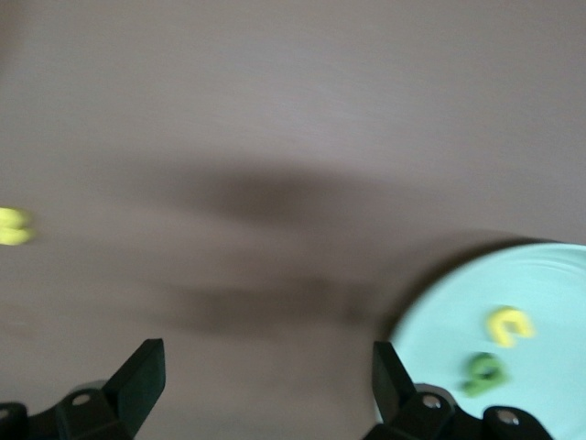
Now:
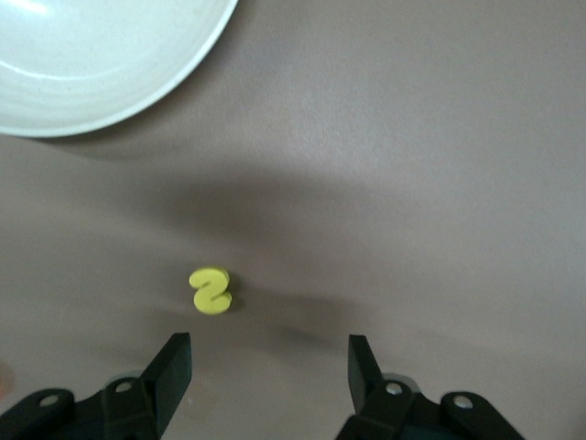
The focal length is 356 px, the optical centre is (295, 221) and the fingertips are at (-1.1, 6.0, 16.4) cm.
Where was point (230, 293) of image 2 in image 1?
[31, 229]
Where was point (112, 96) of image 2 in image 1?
out of view
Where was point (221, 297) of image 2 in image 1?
[19, 231]
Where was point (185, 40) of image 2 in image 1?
out of view
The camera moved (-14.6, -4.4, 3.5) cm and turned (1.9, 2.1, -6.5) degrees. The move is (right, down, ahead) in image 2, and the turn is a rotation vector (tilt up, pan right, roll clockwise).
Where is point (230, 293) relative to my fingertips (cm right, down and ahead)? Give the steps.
Match in image 1: (31, 229)
Lens distortion: small
Without the rotation = (31, 229) rotated by (-1.9, -2.1, 6.5) degrees = (10, 210)
Disparity in x = 10 - 230 = -220 px
Pixels from centre = 10 - 295 = -285 px
Depth = (focal length * move right - pixels from centre * move ahead) / disparity = (356 * (-14.6) - (-285) * 3.5) / (-220) = (-5197.6 - (-997.5)) / (-220) = -4200.1 / (-220) = 19.1 cm
Right of the camera = (x - centre x) * depth / focal length = (230 - 295) * 19.1 / 356 = -3.5 cm
Down from the camera = (y - centre y) * depth / focal length = (293 - 221) * 19.1 / 356 = 3.9 cm
From the fingertips = (right, down, depth) - fingertips = (-3.5, 3.9, 19.1) - (-1.1, 6.0, 16.4) = (-2.4, -2.1, 2.7) cm
Would the fingertips close on that exact spot? no
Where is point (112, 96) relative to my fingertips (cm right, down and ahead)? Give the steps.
Match in image 1: out of view, so can't triangulate
Estimated depth: about 16.9 cm
Right of the camera = (x - centre x) * depth / focal length = (112 - 295) * 16.9 / 356 = -8.7 cm
Down from the camera = (y - centre y) * depth / focal length = (96 - 221) * 16.9 / 356 = -5.9 cm
From the fingertips = (right, down, depth) - fingertips = (-8.7, -5.9, 16.9) - (-1.1, 6.0, 16.4) = (-7.6, -11.9, 0.5) cm
Would the fingertips close on that exact spot? no
